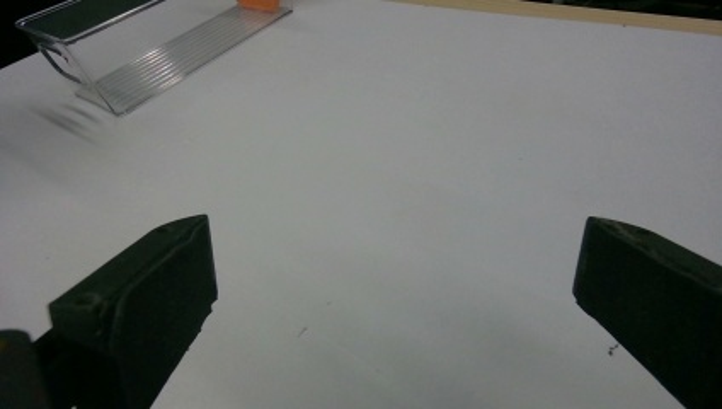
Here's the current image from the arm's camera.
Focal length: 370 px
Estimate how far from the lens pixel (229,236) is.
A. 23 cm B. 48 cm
A
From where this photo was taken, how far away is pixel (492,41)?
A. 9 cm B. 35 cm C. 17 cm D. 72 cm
B
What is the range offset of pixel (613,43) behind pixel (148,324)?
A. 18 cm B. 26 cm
B
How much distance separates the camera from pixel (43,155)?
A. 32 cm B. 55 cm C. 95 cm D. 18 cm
A
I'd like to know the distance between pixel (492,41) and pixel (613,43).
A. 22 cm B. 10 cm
B
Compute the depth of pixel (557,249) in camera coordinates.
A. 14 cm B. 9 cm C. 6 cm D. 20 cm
D
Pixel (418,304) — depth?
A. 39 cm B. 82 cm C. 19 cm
C
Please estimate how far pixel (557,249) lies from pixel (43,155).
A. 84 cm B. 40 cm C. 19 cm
B
